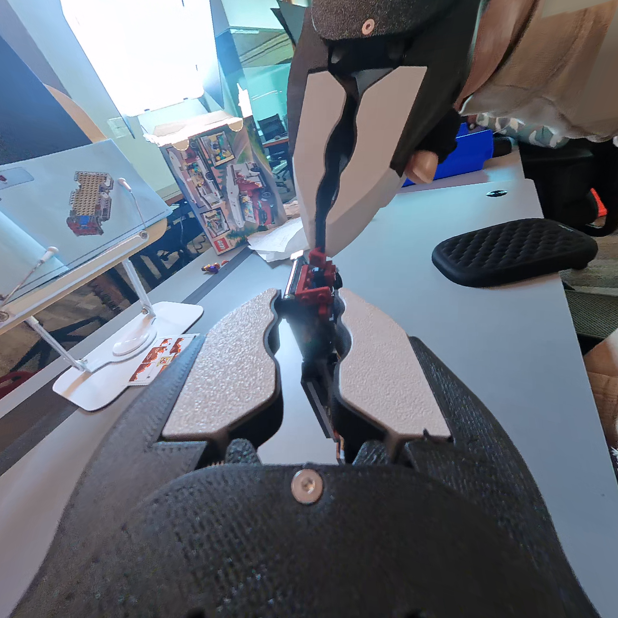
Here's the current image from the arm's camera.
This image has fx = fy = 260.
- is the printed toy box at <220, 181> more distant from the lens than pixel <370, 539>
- yes
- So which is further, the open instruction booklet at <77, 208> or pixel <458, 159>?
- pixel <458, 159>
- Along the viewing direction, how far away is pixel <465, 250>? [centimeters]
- 38.6 cm
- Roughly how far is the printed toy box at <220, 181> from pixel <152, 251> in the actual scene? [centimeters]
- 116.7 cm
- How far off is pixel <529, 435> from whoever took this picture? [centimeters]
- 20.6 cm
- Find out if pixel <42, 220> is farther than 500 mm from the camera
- no
